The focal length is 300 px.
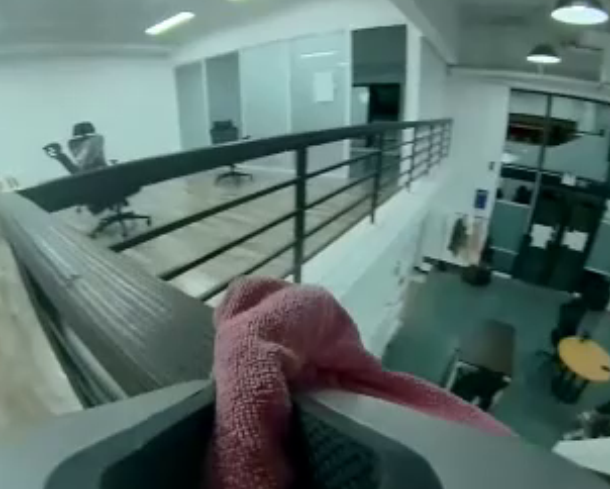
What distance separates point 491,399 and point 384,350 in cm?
222.4

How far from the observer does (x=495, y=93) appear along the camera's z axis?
6.653 m

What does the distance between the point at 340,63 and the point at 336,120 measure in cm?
98.8

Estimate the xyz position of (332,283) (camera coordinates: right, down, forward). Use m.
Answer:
(0.185, 0.264, 2.071)

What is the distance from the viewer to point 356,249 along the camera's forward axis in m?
2.553

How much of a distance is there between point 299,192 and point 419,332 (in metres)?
5.594

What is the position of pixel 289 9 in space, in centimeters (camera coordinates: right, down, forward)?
(-13.4, -434.8, 485.9)

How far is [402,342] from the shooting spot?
6084 mm

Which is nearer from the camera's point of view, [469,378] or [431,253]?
[469,378]

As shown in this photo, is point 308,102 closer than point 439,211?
Yes

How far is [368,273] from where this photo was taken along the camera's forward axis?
2.390 meters

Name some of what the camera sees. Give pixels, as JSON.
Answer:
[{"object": "cloth", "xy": [247, 455]}, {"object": "handrail", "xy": [89, 281]}]

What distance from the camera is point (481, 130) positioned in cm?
715.0

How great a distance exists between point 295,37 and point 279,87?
3.307 feet

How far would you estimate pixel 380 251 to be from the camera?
2587 mm

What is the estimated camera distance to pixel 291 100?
5593mm

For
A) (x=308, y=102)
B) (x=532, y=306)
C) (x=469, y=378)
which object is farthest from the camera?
(x=532, y=306)

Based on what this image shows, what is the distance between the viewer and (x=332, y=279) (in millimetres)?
2122
